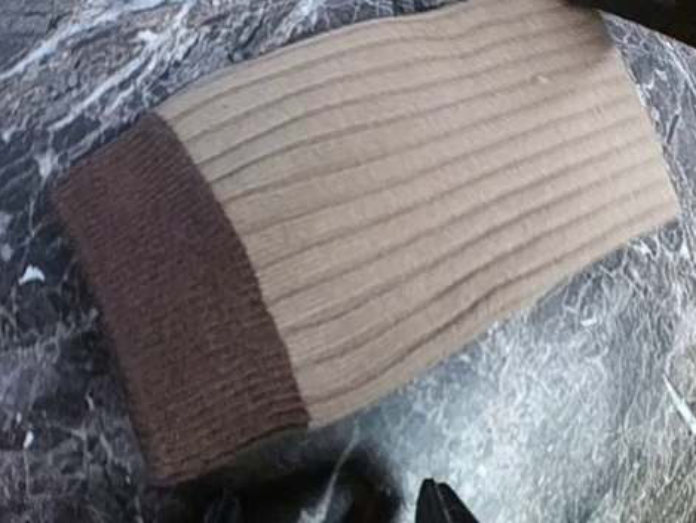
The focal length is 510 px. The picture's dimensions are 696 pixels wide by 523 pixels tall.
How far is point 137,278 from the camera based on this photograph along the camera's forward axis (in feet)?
0.303

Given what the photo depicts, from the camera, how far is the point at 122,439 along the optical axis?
0.309ft

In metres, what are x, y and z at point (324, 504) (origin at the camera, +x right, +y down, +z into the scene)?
(-0.005, 0.053, 0.102)

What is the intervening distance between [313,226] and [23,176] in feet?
0.220

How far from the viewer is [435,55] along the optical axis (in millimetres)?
122

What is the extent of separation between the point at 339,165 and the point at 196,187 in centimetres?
3.0

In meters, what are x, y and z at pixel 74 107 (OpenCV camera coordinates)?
(-0.063, -0.035, 0.103)

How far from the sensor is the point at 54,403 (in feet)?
0.301

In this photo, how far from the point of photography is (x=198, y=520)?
0.095m

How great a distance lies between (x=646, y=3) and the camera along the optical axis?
103 mm

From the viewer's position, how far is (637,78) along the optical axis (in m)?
0.149

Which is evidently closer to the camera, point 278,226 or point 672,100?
point 278,226

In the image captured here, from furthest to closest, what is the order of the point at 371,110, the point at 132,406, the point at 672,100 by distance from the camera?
the point at 672,100 > the point at 371,110 > the point at 132,406

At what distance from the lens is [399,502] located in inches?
4.18

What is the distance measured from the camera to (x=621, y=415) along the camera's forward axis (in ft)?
0.409

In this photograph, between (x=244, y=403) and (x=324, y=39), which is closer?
(x=244, y=403)

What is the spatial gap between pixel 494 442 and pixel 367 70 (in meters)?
0.093

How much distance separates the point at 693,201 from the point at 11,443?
0.678ft

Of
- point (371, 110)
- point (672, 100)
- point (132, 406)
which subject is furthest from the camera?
point (672, 100)

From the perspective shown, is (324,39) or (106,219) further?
(324,39)

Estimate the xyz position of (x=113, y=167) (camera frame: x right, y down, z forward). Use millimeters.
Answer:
(-49, -19, 97)

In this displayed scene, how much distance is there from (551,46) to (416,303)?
0.084 m

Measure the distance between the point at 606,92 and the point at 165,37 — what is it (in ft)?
0.401
